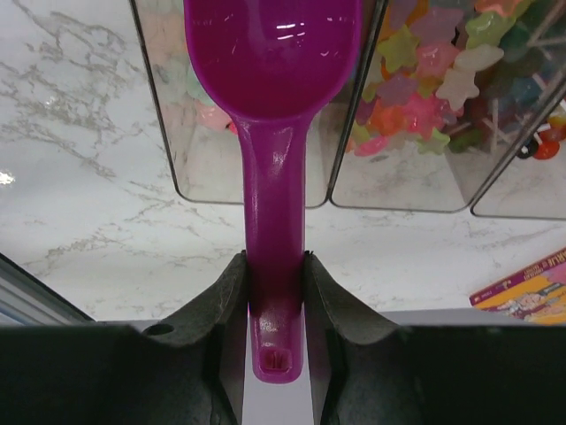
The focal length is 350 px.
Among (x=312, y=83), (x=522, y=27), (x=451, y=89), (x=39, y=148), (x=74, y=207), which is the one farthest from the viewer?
(x=74, y=207)

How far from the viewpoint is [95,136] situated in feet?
0.74

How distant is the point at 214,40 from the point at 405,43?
119 millimetres

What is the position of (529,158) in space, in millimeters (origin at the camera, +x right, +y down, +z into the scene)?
(174, -39, 241)

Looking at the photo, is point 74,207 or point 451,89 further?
point 74,207

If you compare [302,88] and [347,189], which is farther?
[347,189]

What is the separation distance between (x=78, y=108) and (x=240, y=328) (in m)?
0.18

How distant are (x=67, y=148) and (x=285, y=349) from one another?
0.665 ft

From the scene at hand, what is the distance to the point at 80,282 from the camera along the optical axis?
0.39 metres

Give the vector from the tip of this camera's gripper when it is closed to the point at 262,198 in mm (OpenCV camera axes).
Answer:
(-5, -26, -31)

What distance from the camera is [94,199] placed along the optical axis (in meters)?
0.28

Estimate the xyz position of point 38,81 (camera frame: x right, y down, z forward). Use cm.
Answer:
(-13.9, -7.5, 19.5)

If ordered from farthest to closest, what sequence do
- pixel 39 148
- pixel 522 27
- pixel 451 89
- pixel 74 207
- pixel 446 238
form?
pixel 446 238, pixel 74 207, pixel 39 148, pixel 451 89, pixel 522 27

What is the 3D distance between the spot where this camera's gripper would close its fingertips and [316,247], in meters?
0.19

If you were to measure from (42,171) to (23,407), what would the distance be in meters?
0.27

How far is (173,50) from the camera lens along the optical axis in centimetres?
18.1

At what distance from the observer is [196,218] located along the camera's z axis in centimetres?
29.6

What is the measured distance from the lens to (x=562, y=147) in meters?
0.23

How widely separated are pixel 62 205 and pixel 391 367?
31.1 centimetres

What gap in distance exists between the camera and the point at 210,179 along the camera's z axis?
0.26m

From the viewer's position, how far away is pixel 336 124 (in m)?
0.22

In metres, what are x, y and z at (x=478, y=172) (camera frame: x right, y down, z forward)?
(0.145, -0.030, 0.252)

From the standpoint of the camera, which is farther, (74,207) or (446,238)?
(446,238)

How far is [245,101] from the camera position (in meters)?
0.10

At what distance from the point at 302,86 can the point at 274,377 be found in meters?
0.11

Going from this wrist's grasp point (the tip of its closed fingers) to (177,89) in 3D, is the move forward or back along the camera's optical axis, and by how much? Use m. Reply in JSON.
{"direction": "forward", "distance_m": 0.051}

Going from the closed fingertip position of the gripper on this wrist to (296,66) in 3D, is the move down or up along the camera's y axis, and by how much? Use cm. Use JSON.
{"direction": "up", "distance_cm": 6.3}
